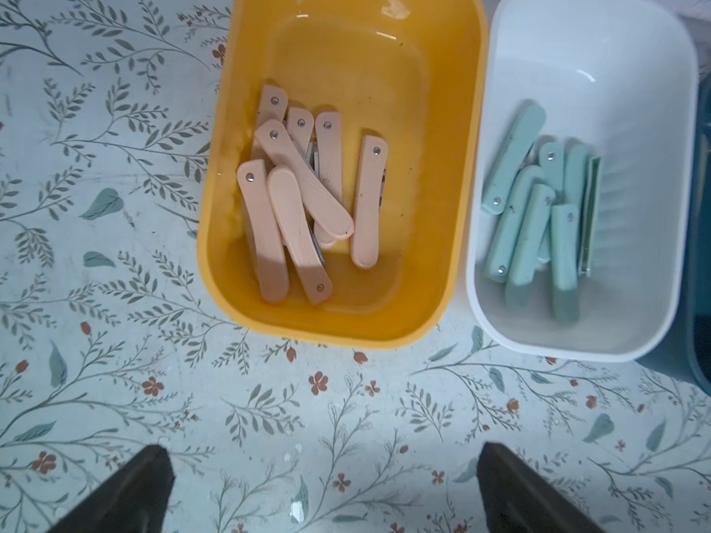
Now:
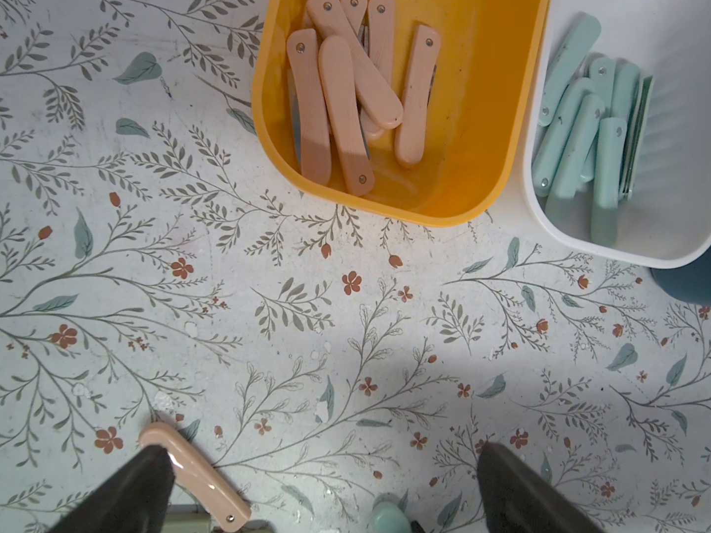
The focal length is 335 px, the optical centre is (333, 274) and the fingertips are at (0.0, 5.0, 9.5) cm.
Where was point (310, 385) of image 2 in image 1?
[284, 487]
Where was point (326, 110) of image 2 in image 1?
[279, 232]
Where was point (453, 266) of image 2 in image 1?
[418, 356]
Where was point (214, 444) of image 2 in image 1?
out of view
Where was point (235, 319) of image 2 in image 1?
[206, 430]
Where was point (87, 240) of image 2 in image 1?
[61, 369]
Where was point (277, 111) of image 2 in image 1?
[235, 229]
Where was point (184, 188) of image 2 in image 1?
[150, 310]
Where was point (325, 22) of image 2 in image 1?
[273, 149]
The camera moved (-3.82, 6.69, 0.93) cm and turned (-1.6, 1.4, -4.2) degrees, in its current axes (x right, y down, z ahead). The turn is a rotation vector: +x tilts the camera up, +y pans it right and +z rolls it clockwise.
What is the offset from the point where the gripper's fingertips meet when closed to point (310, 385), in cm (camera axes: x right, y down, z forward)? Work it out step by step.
In image 1: (284, 487)
Lens distortion: small, but non-square pixels can throw off triangulation
Estimated depth ≈ 25.9 cm
Right of the camera ≈ -1.8 cm
Down from the camera ≈ 8.1 cm
From the fingertips = (right, down, depth) - fingertips = (-1.8, 8.1, 25.9) - (0.0, 5.0, 9.5) = (-1.8, 3.1, 16.4) cm
Would closing now pinch that exact spot? no
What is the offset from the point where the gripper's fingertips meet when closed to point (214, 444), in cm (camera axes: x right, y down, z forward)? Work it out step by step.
In image 1: out of view, so can't triangulate
Estimated depth ≈ 25.1 cm
Right of the camera ≈ -8.9 cm
Down from the camera ≈ 11.9 cm
From the fingertips = (right, down, depth) - fingertips = (-8.9, 11.9, 25.1) - (0.0, 5.0, 9.5) = (-8.9, 6.9, 15.6) cm
Would closing now pinch that exact spot? no
